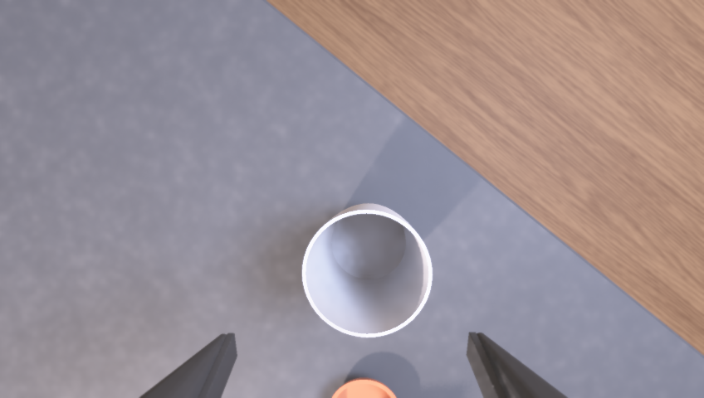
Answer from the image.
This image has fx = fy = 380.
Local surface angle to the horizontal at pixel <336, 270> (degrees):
85
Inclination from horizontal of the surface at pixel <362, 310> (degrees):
88
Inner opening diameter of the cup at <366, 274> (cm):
6
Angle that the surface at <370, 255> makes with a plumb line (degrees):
90
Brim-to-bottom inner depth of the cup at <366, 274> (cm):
8
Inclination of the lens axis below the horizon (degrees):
85
